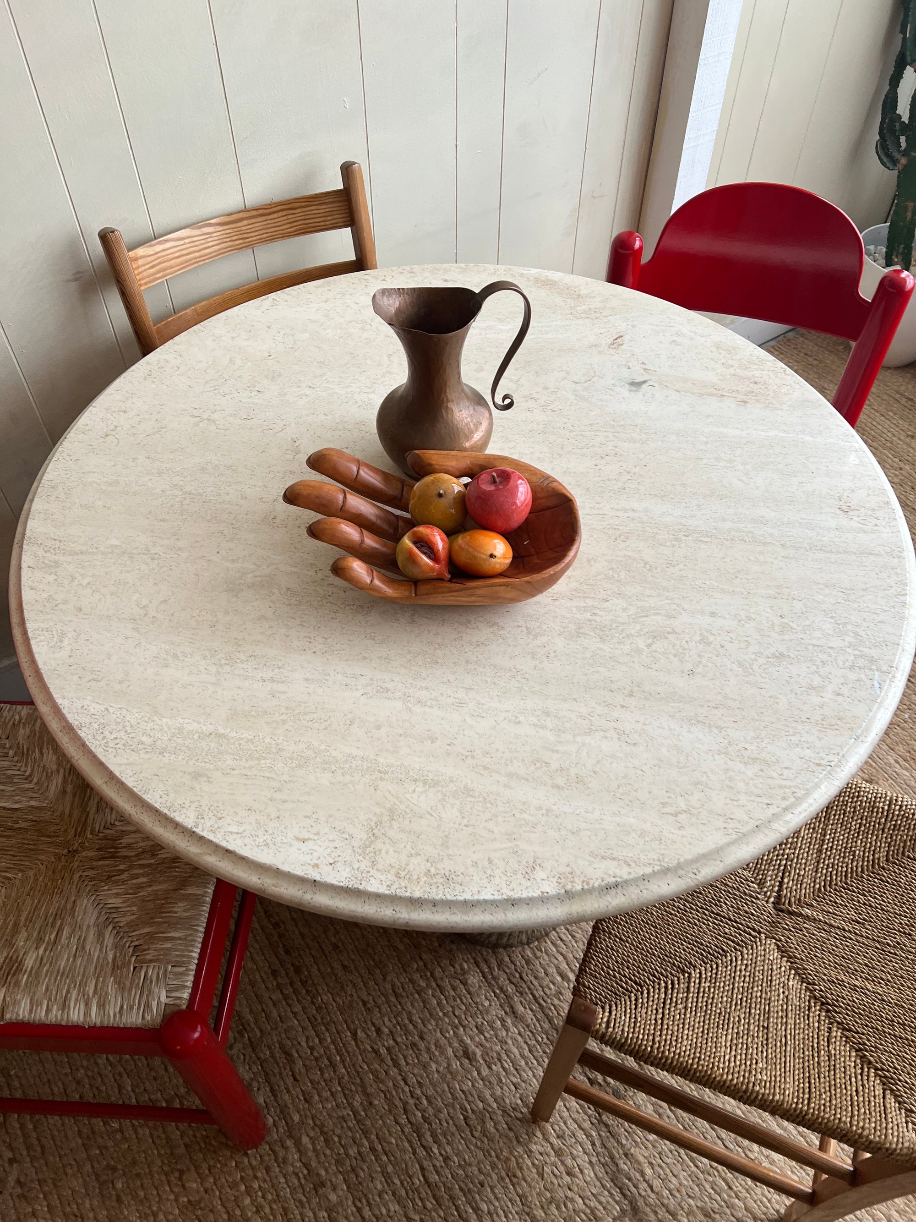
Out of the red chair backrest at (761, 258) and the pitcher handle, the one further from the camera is the red chair backrest.
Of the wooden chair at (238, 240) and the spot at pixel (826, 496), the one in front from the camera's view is the spot at pixel (826, 496).
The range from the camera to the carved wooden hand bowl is one hundred thirty-five centimetres.
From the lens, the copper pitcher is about one hundred thirty-four centimetres away.
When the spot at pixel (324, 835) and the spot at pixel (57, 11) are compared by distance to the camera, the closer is the spot at pixel (324, 835).
